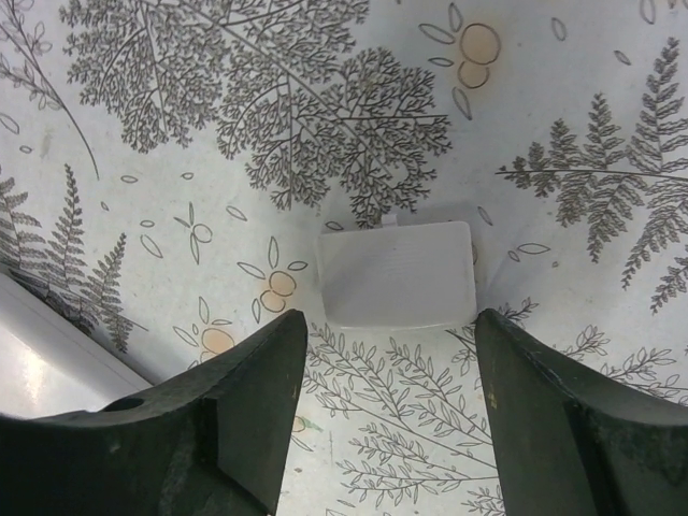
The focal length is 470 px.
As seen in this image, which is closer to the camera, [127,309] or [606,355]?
[606,355]

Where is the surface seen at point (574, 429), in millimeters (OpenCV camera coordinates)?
(34, 25, 64)

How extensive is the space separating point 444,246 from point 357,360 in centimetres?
5.4

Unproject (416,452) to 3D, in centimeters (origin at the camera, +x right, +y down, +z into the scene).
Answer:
(2.8, 7.3, 17.3)

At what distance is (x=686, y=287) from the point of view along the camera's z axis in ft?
0.423

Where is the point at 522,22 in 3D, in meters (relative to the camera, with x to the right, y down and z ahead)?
(0.047, -0.062, 0.118)

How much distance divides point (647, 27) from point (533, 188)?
4.9cm

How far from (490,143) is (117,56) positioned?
115 millimetres

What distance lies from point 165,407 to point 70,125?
123mm

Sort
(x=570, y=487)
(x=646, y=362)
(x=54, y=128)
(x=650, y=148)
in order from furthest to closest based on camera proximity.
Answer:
(x=54, y=128) → (x=646, y=362) → (x=650, y=148) → (x=570, y=487)

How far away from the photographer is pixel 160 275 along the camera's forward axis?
17.2cm

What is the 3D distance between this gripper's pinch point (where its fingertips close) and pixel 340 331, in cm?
2.2

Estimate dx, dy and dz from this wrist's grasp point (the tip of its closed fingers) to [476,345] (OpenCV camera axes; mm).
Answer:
(28, 8, -2)

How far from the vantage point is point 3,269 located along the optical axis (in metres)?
0.188

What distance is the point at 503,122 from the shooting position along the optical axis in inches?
4.99

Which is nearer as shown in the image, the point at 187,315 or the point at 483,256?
the point at 483,256

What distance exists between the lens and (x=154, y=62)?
0.146 metres

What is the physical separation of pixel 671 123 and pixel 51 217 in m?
0.201

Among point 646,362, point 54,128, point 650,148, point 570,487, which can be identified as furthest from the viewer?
point 54,128

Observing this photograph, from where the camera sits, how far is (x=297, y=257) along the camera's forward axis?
157 millimetres

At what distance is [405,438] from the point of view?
0.171 metres

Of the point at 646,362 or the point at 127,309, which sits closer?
the point at 646,362

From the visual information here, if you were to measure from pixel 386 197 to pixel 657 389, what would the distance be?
0.109 m

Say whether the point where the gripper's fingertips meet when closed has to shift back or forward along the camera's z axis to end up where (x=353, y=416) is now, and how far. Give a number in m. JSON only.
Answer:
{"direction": "forward", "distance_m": 0.025}

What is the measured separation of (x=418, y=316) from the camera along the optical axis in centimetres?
14.6

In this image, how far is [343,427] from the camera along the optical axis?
17.6 centimetres

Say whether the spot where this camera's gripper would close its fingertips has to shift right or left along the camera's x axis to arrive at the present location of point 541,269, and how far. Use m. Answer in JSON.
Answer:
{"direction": "right", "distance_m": 0.046}
